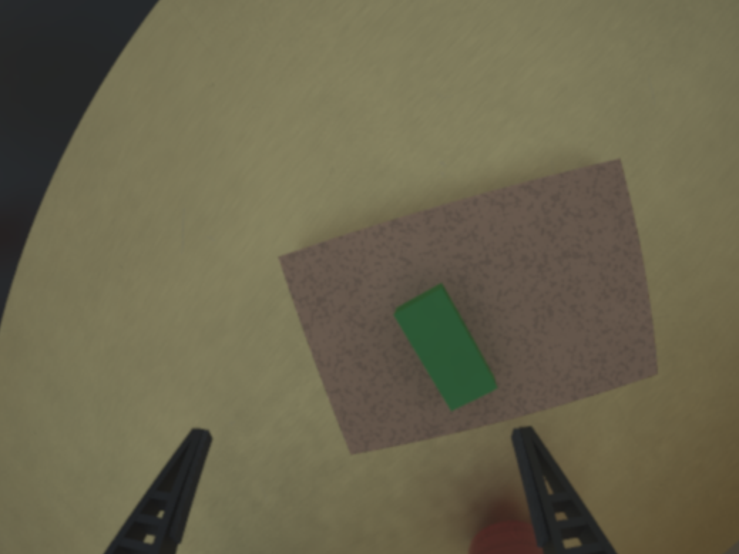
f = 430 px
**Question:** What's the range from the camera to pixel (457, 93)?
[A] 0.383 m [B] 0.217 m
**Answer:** [B]

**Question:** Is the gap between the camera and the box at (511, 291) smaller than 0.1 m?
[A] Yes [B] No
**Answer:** [B]

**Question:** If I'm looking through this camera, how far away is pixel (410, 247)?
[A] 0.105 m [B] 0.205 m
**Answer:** [B]

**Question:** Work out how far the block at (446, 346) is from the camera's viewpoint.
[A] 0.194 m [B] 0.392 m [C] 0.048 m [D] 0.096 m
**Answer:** [A]

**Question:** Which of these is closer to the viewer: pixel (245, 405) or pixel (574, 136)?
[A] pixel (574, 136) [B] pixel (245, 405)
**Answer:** [A]

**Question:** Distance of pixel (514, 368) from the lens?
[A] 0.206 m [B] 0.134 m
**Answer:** [A]

